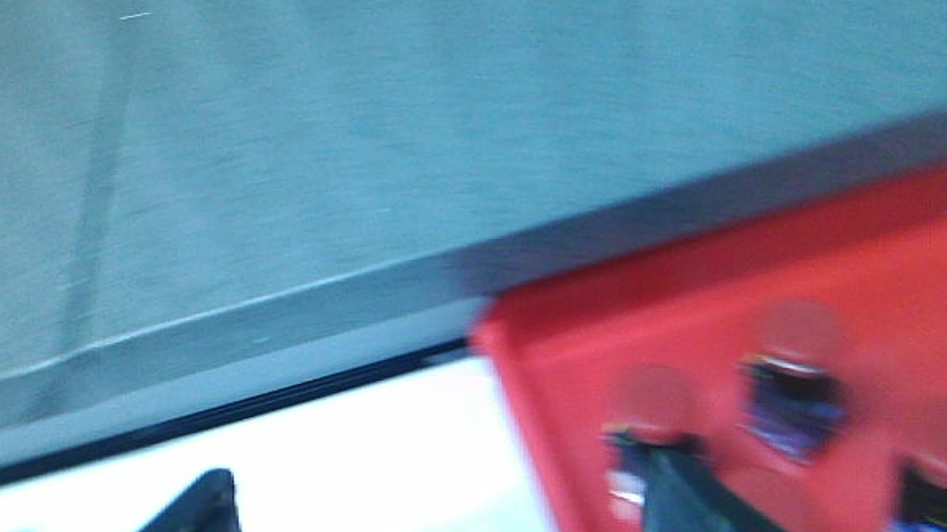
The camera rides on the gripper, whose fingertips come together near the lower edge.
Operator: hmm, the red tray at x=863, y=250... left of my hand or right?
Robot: right
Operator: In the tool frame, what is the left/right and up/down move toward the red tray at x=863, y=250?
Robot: 0.248 metres to the right, 0.062 metres down
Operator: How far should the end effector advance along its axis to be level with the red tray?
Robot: 0.351 metres
